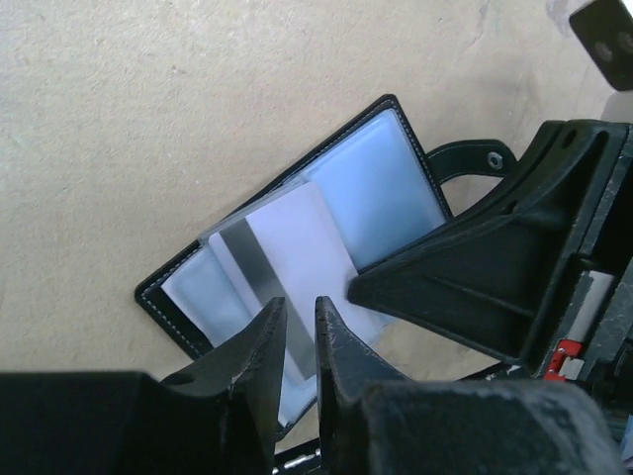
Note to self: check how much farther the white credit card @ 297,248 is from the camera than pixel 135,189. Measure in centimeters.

2.6

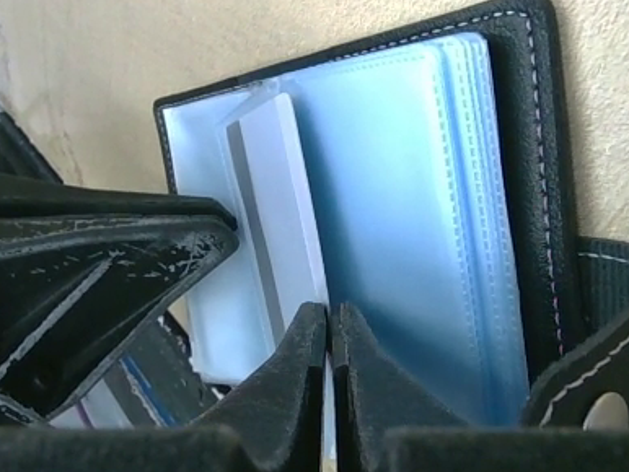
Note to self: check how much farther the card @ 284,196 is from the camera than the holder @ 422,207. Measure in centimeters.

3.5

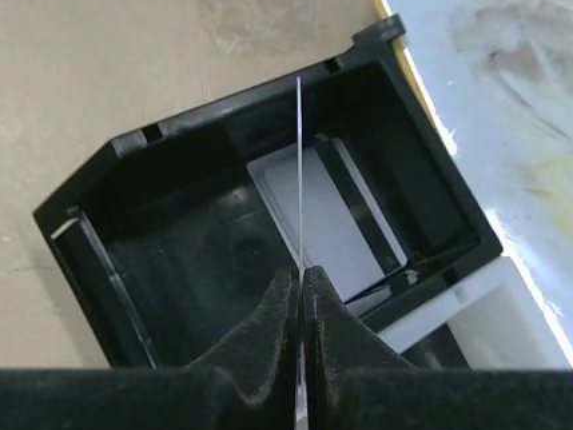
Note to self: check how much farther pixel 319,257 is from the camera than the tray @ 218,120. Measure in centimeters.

7.0

